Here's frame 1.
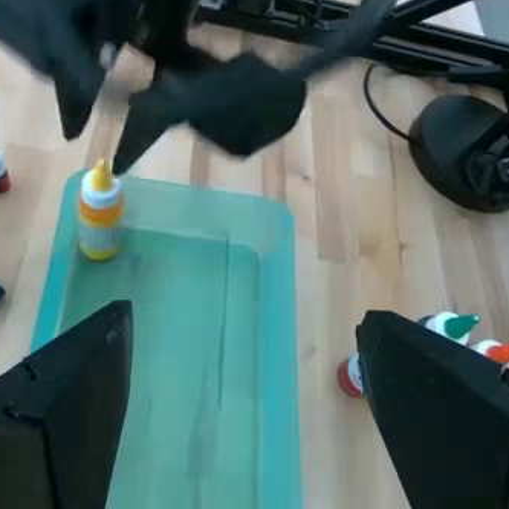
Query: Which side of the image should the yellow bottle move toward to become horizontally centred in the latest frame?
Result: right
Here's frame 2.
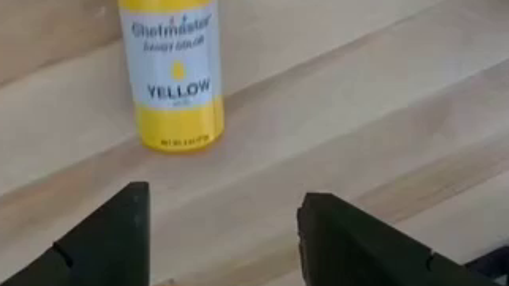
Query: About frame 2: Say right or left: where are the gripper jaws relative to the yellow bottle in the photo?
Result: right
